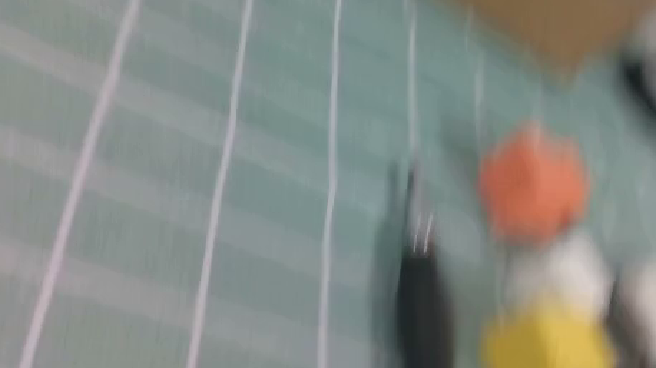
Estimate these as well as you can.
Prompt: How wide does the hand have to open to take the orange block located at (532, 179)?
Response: about 59 mm

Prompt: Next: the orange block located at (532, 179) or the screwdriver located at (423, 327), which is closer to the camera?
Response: the screwdriver

